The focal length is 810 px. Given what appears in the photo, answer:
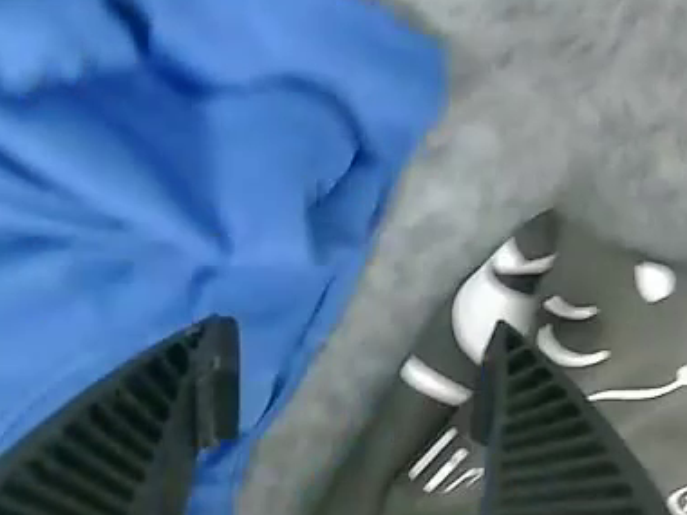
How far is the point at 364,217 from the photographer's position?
21.6 centimetres

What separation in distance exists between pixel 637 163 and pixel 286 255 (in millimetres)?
98

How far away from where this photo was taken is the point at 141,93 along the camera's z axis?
0.648 ft

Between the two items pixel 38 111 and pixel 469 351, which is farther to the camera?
pixel 469 351

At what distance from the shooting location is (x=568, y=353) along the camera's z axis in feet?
0.666

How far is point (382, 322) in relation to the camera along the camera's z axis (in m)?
0.235

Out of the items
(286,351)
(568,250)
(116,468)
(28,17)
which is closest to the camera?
(116,468)

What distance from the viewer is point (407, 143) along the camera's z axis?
0.695 ft

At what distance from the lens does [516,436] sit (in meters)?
0.105

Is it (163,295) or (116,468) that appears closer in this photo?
(116,468)

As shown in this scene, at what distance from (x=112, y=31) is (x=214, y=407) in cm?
10.4

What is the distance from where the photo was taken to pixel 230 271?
207mm

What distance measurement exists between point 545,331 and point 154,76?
0.381 ft

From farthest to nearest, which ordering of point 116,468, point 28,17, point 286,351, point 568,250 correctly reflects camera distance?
point 286,351 → point 568,250 → point 28,17 → point 116,468

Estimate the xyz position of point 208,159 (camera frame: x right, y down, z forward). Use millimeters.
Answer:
(-34, -25, 204)

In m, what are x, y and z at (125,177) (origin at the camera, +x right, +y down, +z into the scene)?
(-0.053, -0.019, 0.195)

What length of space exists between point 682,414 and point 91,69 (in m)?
0.177

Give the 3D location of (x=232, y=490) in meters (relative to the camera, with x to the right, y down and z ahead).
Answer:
(-0.034, 0.070, 0.250)

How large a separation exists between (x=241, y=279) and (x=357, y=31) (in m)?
0.069

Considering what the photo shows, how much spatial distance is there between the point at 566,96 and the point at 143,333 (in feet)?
0.413

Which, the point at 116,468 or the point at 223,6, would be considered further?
the point at 223,6

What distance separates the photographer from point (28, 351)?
212 millimetres

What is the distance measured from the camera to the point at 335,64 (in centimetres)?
20.0
